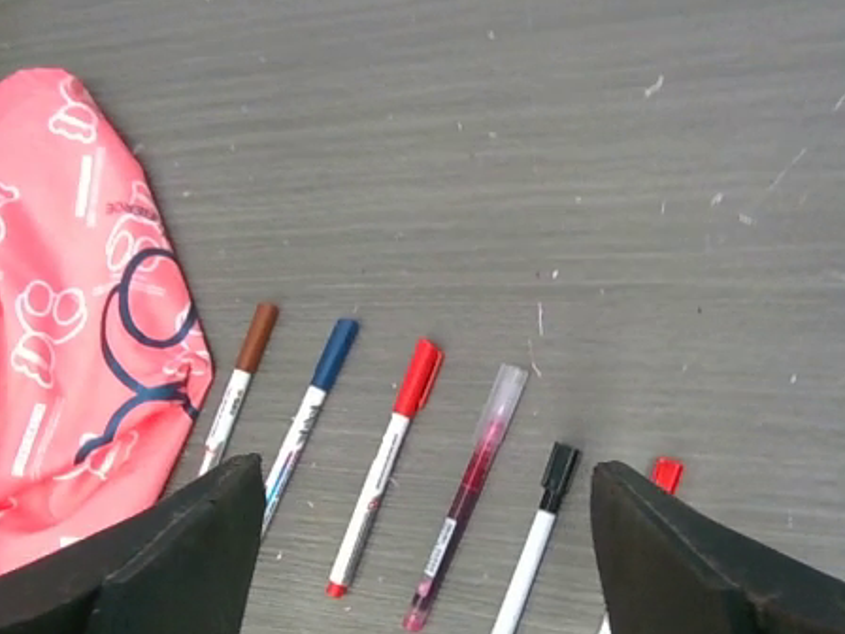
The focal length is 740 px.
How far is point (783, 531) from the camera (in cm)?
32.5
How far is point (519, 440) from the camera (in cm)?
37.2
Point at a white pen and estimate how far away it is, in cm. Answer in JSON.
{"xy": [564, 457], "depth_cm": 35.3}
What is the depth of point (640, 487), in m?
0.12
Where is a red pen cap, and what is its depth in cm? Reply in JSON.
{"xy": [427, 359], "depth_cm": 38.8}
